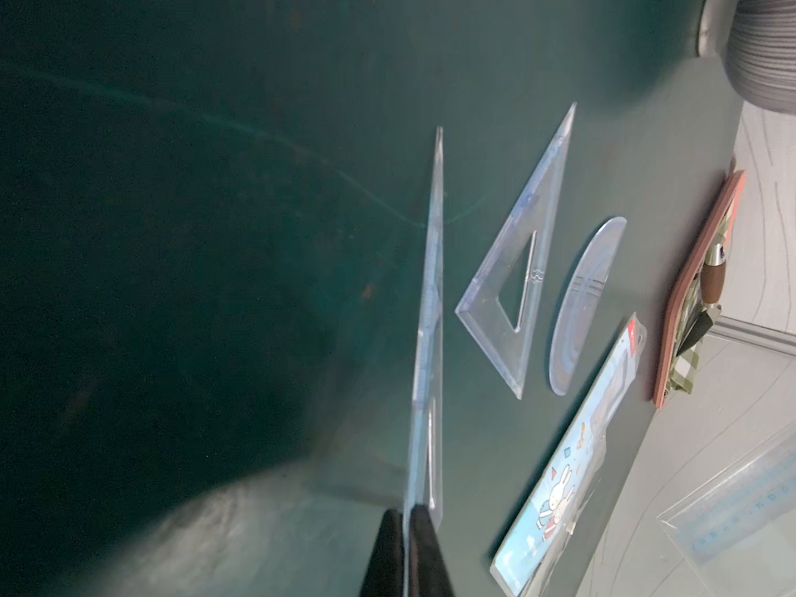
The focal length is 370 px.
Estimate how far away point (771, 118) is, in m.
0.42
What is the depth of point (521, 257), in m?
0.14
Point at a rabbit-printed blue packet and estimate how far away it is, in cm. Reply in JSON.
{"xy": [546, 518], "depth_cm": 26.8}
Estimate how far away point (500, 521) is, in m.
0.22
